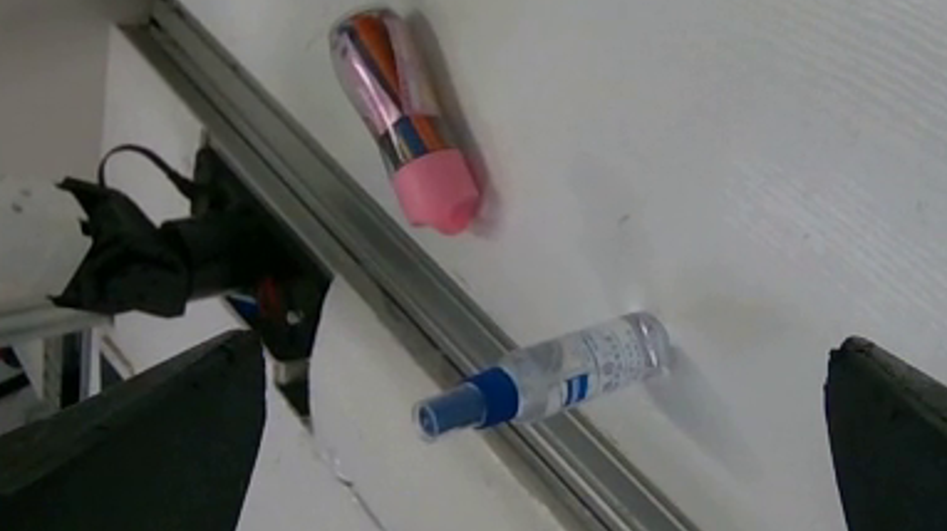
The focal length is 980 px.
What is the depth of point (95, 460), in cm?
9.9
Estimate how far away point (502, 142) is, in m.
0.523
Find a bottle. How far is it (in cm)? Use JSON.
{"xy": [544, 380], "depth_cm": 41.0}
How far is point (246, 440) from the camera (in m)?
0.142
